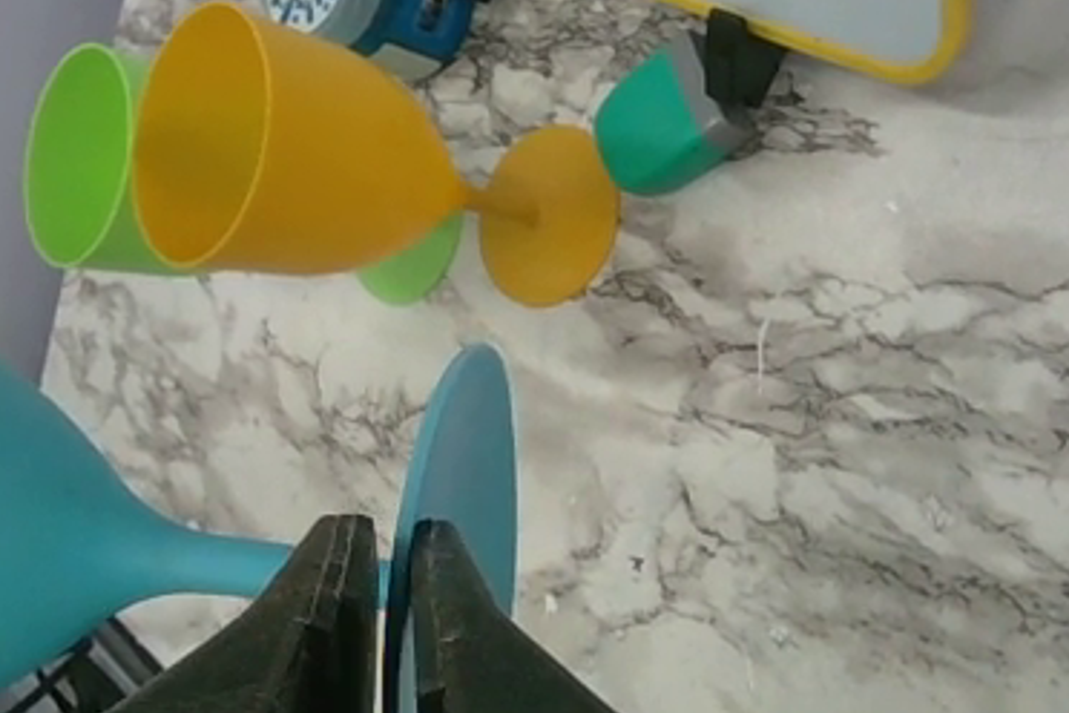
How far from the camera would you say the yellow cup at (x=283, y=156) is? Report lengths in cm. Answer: roughly 33 cm
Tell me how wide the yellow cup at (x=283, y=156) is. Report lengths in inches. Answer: roughly 3 in
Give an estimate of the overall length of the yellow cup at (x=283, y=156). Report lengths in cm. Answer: roughly 11 cm
